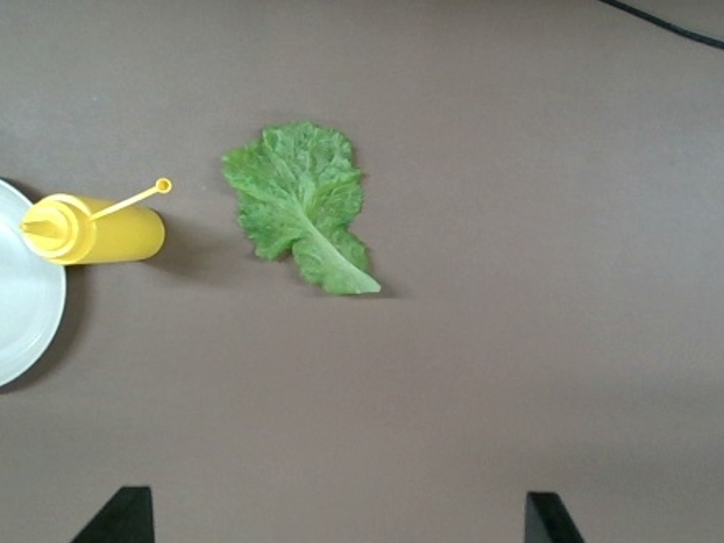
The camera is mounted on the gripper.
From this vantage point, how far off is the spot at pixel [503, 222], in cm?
55.7 cm

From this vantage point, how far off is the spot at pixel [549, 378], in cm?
56.1 cm

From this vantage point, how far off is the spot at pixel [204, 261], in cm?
57.0 cm

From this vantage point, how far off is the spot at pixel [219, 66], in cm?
56.1 cm

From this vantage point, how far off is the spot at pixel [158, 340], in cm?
57.5 cm

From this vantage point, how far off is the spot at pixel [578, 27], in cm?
54.6 cm

